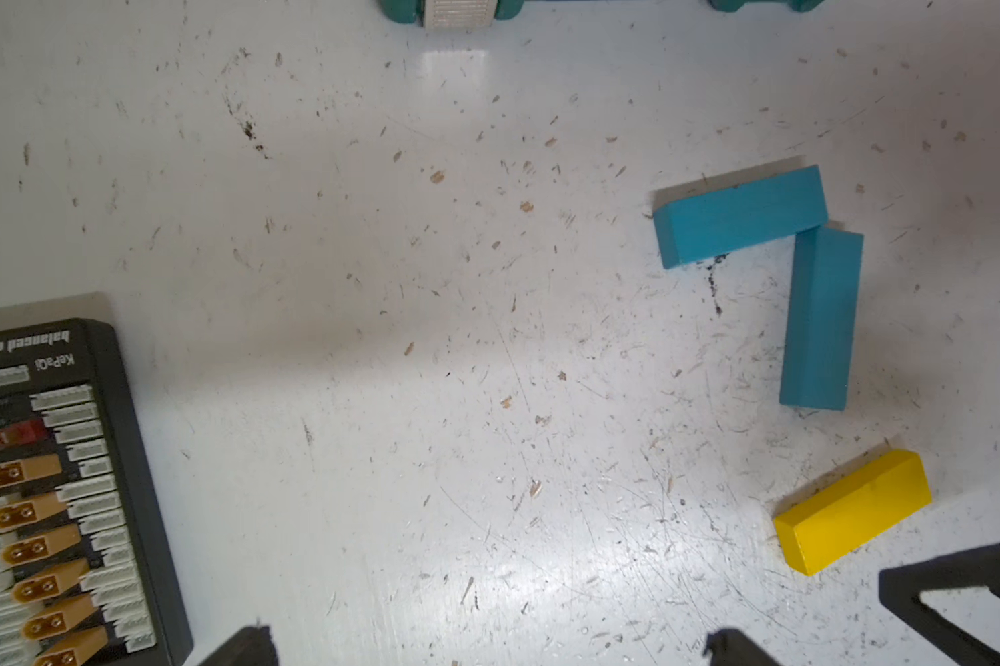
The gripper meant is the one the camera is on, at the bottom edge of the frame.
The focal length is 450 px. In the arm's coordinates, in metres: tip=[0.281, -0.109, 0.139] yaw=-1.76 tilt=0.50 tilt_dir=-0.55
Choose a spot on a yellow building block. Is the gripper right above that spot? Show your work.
Yellow building block: at (849, 510)
Where the gripper would land: (441, 504)
Offset right in the image ~ 0.228 m
Offset up in the image ~ -0.011 m
Image right, in the arm's axes = (cos(yaw), sin(yaw)) = (cos(-1.76), sin(-1.76)) = (-0.188, -0.982)
Image up, in the arm's axes = (-sin(yaw), cos(yaw)) = (0.982, -0.188)
Move = offset right * image right + offset up * image up = 0.228 * (-0.188, -0.982) + (-0.011) * (0.982, -0.188) = (-0.054, -0.222) m
New position = tip + move = (0.281, -0.109) + (-0.054, -0.222) = (0.227, -0.331) m
Length of the move = sqrt((-0.054)**2 + (-0.222)**2) = 0.228 m
Lined up (within 0.02 m)? 0.228 >= 0.02, so no
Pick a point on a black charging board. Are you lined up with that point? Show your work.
Black charging board: at (26, 513)
Where the gripper would land: (441, 504)
Offset right in the image ~ -0.159 m
Offset up in the image ~ 0.009 m (as if seen from straight overhead; perspective puts the point's pixel below the landing spot)
Image right, in the arm's axes = (cos(yaw), sin(yaw)) = (cos(-1.76), sin(-1.76)) = (-0.188, -0.982)
Image up, in the arm's axes = (-sin(yaw), cos(yaw)) = (0.982, -0.188)
Move = offset right * image right + offset up * image up = -0.159 * (-0.188, -0.982) + 0.009 * (0.982, -0.188) = (0.039, 0.154) m
New position = tip + move = (0.281, -0.109) + (0.039, 0.154) = (0.320, 0.045) m
Length of the move = sqrt(0.039**2 + 0.154**2) = 0.159 m
Lined up (within 0.02 m)? 0.159 >= 0.02, so no
